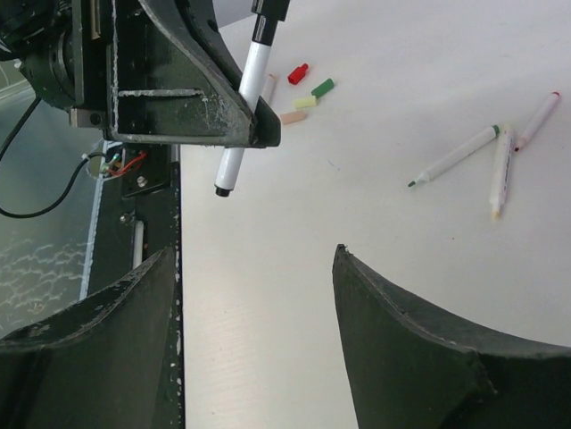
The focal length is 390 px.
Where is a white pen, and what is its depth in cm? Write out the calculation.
Position in the image: (490, 133)
Opposite edges: (411, 186), (498, 128)
Apparent size = √((498 - 411)² + (186 - 128)²) = 105 px
Real size ≈ 10.8 cm
Depth = focal length × real size / apparent size = 390 × 10.8 / 105 = 40.1 cm
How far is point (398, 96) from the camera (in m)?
0.469
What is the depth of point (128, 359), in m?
0.093
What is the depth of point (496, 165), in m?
0.374
